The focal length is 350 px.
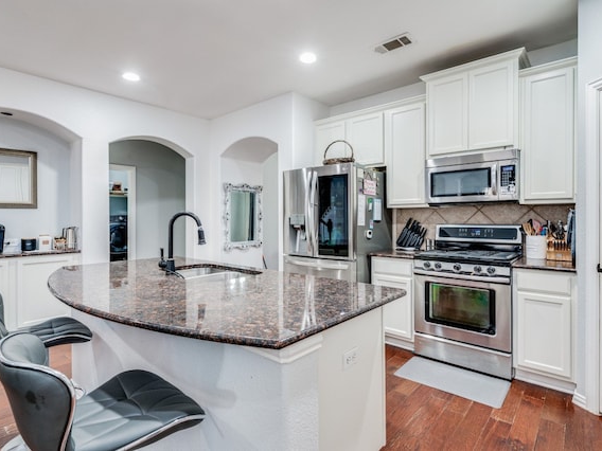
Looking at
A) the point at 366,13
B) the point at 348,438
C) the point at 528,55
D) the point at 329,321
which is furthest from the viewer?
the point at 528,55

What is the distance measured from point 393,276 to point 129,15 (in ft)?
9.79

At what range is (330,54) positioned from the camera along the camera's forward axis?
3058mm

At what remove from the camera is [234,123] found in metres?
4.64

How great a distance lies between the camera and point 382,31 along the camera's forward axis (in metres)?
2.66

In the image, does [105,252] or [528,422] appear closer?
[528,422]

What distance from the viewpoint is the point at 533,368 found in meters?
2.50

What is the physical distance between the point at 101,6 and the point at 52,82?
1.71 m

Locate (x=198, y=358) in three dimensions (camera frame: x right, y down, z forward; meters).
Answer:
(-0.39, 0.51, 1.34)

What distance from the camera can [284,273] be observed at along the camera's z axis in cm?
226

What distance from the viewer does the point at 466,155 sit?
9.65 ft

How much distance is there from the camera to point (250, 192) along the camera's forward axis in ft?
17.2

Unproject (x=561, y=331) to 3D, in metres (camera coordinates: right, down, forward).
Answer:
(1.83, 0.75, 2.38)

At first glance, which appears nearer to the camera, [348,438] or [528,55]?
[348,438]

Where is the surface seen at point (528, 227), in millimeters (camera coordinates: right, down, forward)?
(1955, 13, 2914)

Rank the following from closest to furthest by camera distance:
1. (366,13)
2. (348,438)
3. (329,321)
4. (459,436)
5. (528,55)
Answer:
(329,321) < (348,438) < (459,436) < (366,13) < (528,55)

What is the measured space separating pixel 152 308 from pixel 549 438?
89.1 inches

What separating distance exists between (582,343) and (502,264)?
26.8 inches

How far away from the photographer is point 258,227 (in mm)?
5271

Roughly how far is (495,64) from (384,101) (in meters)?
1.35

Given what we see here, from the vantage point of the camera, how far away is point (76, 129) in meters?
3.79

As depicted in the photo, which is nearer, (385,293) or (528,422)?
(385,293)

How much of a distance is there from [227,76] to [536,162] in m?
2.93
